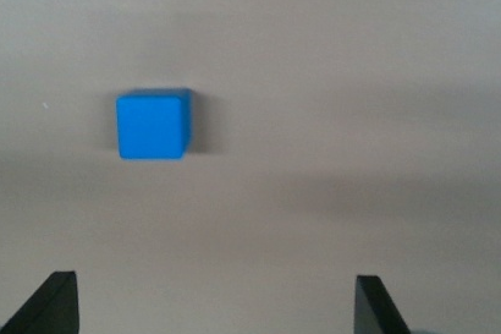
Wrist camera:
[request] For a student exercise: find the displacement, in the gripper frame, from the fingertips to the blue block. (Unit: centimeters)
[reply] left 6.2, then up 3.4, then forward 19.8
